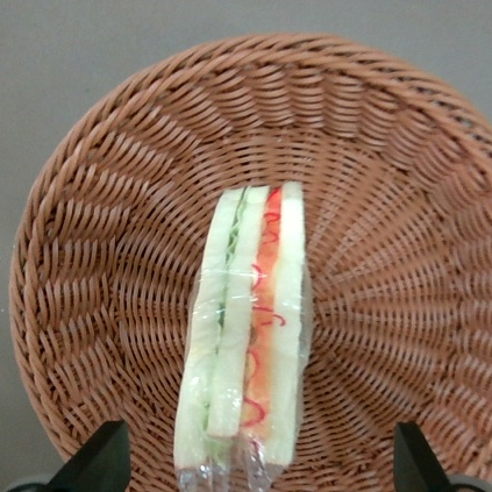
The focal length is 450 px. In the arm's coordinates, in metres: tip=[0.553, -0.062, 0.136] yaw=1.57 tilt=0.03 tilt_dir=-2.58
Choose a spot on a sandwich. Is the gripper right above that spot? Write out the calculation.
Sandwich: at (248, 349)
Going straight down, the gripper lands at: (268, 411)
Gap right in the picture ≈ -0.009 m
Gap up in the picture ≈ 0.020 m
Picture right, in the arm's axes = (cos(yaw), sin(yaw)) = (cos(1.57), sin(1.57)) = (0.001, 1.000)
Picture up, in the arm's axes = (-sin(yaw), cos(yaw)) = (-1.000, 0.001)
Move = gap right × picture right + gap up × picture up = -0.009 × (0.001, 1.000) + 0.020 × (-1.000, 0.001) = (-0.020, -0.009) m
Target = tip + move = (0.553, -0.062) + (-0.020, -0.009) = (0.533, -0.071) m
Distance to move = √((-0.020)² + (-0.009)²) = 0.022 m
Lined up (within 0.02 m)? 0.022 ≥ 0.02, so no
